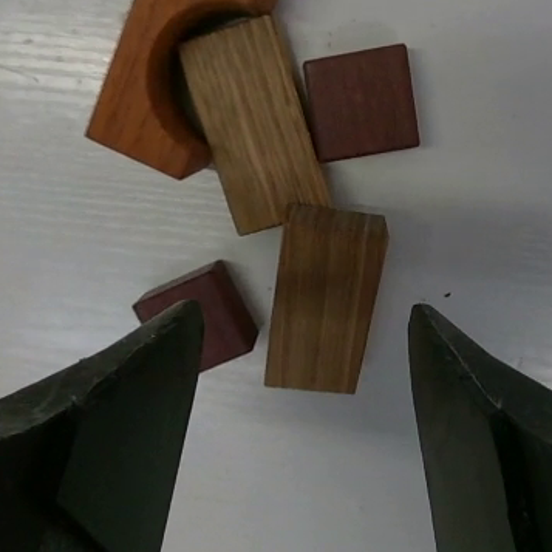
<question>If paper is unrolled rightward across the image from beyond both, which of the tan wood block at (238, 67) or the reddish-brown block at (362, 99) vanishes under it second?</question>
<answer>the reddish-brown block</answer>
<question>Trimming the picture from its left side, which would disappear sooner: the tan wood block at (238, 67) or the reddish-brown block at (362, 99)?</question>
<answer>the tan wood block</answer>
